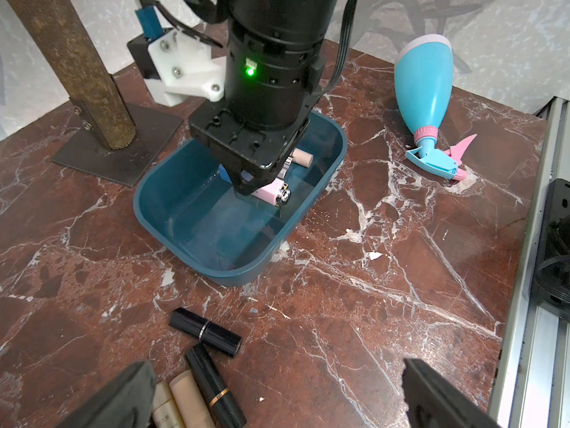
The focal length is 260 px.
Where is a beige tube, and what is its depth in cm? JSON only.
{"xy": [194, 417], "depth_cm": 22.1}
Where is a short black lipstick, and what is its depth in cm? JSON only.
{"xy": [205, 331], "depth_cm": 25.4}
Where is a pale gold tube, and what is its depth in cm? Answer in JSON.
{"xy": [169, 420], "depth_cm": 21.9}
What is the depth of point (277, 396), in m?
0.243
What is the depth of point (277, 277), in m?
0.301
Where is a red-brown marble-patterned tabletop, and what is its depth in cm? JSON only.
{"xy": [347, 318], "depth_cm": 27.9}
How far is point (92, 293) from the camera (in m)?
0.288
